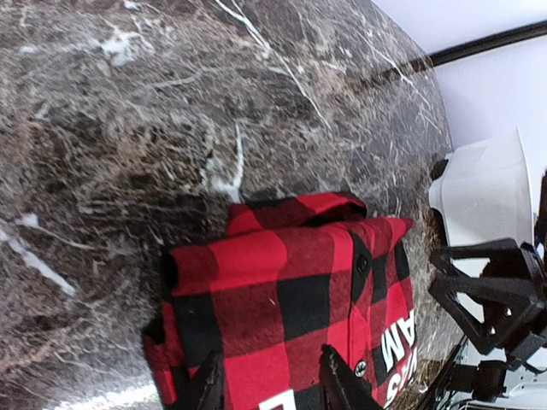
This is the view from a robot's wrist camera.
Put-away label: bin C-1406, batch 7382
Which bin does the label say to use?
Bin C-1406
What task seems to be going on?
Folding or handling clothing
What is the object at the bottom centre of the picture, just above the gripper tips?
It is a checked piece of clothing that looks like a folded shirt.
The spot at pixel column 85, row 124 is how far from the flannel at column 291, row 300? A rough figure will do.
6 inches
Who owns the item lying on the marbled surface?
I can't tell from the photo who owns it.
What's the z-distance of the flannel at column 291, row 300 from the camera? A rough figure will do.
6 inches
